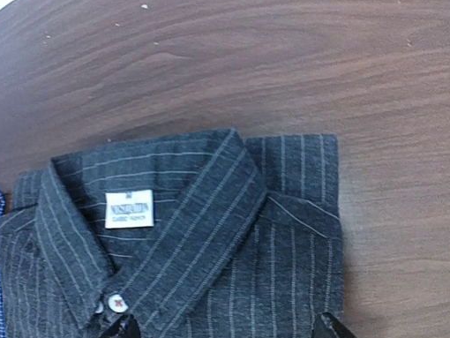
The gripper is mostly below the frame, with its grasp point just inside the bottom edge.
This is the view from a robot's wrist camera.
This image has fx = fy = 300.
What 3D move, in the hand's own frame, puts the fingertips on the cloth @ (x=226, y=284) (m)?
0.001 to the right, then 0.027 down, then 0.052 forward
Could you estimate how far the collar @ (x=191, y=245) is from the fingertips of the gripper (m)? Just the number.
0.065
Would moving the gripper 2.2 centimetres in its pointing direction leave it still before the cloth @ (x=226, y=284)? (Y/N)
Y
